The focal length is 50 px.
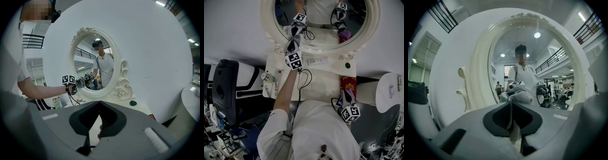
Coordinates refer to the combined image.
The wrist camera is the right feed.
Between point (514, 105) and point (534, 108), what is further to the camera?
point (514, 105)

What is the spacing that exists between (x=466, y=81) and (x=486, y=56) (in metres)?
0.09

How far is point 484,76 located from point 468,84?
0.04 meters

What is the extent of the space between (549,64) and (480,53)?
6.32 meters

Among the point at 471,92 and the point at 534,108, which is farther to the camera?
the point at 471,92

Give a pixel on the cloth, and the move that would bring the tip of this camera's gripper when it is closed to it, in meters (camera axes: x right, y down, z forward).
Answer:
(521,96), offset (0.022, -0.009, 0.004)

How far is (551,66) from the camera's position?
364.0 centimetres

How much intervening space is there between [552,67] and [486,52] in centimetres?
563.9

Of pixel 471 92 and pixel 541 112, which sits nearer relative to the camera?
pixel 541 112

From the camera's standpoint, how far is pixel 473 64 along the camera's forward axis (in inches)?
4.20

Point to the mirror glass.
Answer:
[533,59]

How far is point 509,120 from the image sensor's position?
0.09 m

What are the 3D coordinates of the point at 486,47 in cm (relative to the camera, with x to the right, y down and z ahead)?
(-7.5, -10.2, 12.9)

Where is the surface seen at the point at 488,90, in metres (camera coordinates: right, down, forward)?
(-0.051, 0.029, 0.112)

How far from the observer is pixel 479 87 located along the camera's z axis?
0.10 metres

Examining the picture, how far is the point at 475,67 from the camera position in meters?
0.11

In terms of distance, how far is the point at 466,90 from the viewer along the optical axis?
0.09 meters

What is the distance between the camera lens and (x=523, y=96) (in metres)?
0.11

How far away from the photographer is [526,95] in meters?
0.11
